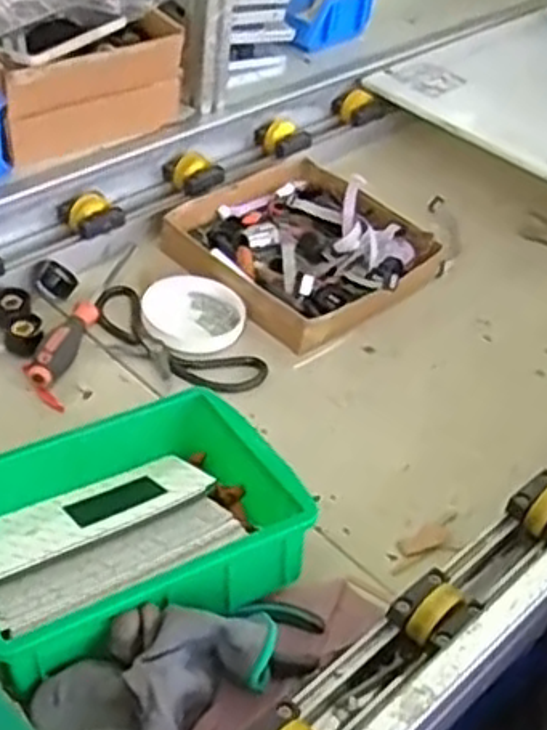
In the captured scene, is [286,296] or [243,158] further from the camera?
[243,158]

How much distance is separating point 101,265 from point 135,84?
0.20 metres

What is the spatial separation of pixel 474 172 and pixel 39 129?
21.53 inches

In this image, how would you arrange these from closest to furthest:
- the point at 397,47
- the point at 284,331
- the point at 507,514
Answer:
1. the point at 507,514
2. the point at 284,331
3. the point at 397,47

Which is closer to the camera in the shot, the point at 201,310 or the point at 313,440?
the point at 313,440

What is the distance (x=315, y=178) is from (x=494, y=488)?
47.0cm

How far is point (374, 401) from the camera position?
0.87m

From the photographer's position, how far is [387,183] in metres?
1.13

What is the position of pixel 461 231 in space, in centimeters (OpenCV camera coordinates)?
(22.2, -15.7, 109.1)

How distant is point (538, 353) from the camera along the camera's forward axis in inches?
37.06

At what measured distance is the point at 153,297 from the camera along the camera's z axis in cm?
90.9

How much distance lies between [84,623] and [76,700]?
53 millimetres

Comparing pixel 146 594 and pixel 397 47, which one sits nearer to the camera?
pixel 146 594

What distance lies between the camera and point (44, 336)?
2.719ft

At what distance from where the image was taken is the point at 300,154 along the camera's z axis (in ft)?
3.66

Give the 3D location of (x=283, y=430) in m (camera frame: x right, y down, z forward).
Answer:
(0.008, 0.060, 0.814)

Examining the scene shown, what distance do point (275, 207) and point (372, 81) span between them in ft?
0.90

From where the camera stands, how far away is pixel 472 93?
1211 millimetres

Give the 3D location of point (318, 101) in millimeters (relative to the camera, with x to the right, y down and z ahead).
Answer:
(57, -337, 1183)

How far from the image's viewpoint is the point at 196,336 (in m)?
0.89

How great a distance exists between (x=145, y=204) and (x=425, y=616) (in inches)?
22.80

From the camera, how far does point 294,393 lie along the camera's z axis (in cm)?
85.5

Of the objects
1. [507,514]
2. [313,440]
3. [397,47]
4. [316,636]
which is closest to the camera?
[316,636]
